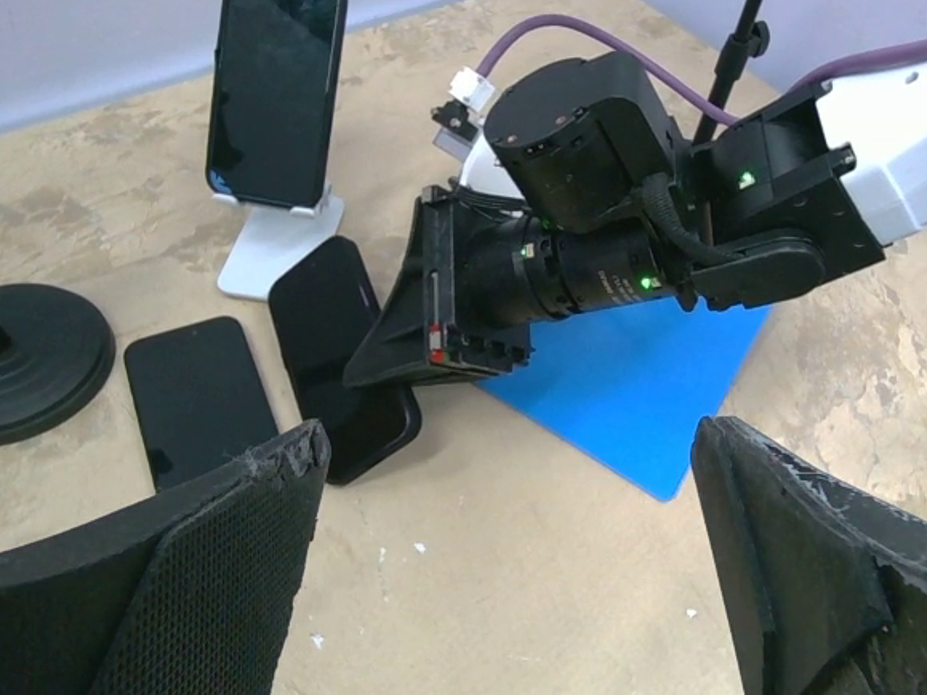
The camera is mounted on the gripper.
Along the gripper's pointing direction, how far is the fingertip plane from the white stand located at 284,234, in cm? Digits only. 31.1
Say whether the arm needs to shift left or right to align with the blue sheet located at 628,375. right
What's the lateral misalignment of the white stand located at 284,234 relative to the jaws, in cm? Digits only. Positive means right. -19.9
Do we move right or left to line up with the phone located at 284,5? left
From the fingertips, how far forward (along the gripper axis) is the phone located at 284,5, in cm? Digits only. 35.5
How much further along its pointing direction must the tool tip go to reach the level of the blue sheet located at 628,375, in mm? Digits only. 225
